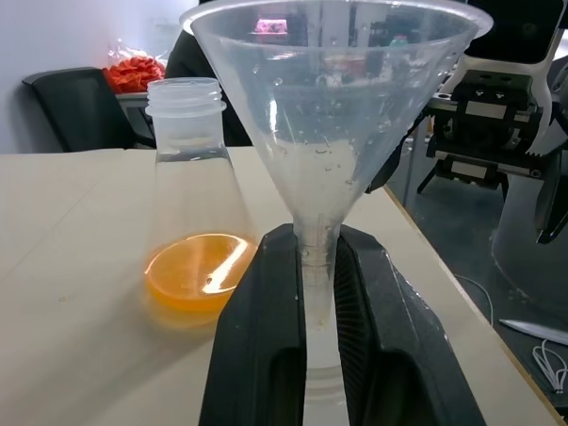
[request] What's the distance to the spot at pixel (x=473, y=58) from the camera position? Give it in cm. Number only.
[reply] 18.7
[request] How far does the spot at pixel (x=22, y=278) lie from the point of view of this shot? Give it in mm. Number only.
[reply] 312
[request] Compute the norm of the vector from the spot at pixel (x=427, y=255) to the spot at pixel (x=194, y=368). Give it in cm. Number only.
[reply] 23.2
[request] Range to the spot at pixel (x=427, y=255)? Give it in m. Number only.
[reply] 0.351
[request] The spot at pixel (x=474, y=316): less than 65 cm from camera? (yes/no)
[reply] Yes
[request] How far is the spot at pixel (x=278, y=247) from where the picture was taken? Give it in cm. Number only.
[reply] 8.0
